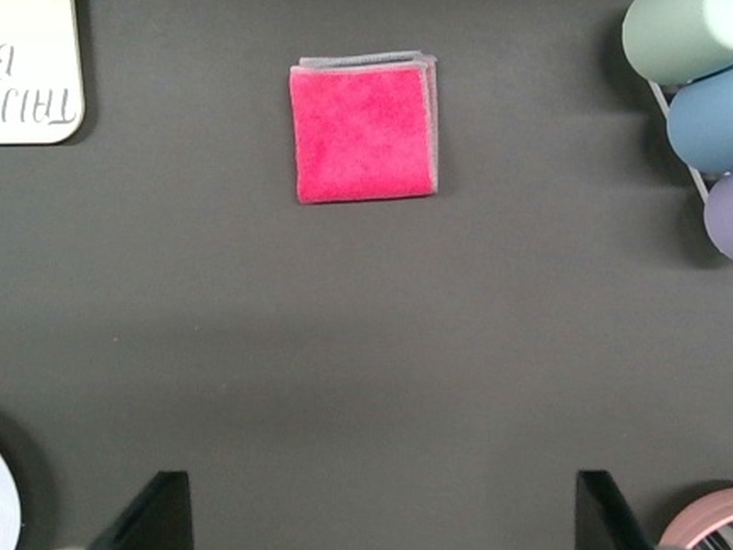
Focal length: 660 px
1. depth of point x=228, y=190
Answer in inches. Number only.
23.4
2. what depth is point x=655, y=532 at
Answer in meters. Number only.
0.614
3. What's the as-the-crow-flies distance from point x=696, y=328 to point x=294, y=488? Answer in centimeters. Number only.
40.6
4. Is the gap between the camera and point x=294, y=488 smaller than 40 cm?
no
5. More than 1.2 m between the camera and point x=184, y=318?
no
